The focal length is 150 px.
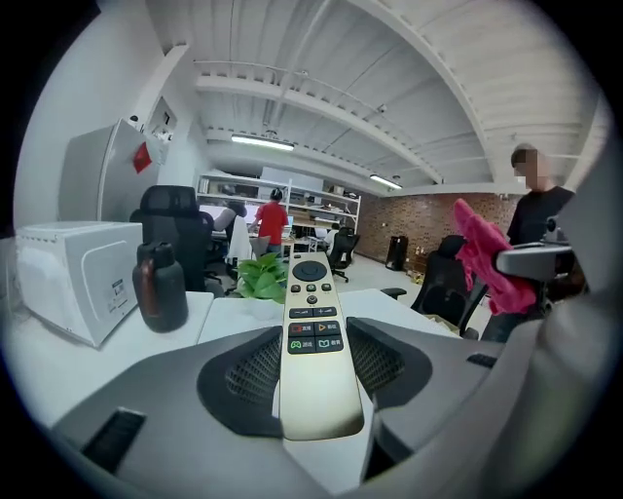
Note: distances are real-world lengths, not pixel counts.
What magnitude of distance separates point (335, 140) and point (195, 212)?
307.3cm

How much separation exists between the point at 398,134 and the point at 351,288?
2.95 metres

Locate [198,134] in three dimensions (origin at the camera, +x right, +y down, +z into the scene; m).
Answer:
(-2.134, -2.058, 1.906)

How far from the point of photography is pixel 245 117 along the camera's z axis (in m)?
2.02

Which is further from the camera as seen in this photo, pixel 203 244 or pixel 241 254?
pixel 241 254

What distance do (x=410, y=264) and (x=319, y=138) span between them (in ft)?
14.15

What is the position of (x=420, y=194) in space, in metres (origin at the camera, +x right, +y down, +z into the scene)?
(3.307, -1.588, 3.817)

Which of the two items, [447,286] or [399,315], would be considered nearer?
[399,315]

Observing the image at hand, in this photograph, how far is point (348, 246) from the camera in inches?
102.75

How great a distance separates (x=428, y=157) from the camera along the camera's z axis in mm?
2375

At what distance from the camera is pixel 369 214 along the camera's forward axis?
5528mm

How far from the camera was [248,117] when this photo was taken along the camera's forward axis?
201.7 cm

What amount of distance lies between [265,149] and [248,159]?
1.543ft

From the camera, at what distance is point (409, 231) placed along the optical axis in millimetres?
4178

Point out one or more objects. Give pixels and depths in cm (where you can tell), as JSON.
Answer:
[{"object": "cloth", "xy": [486, 259]}, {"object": "pale gold remote control", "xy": [312, 341], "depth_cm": 8.6}]

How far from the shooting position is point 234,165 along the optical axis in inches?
138.38

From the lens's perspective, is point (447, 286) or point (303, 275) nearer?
point (303, 275)

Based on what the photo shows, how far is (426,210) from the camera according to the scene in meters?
3.66
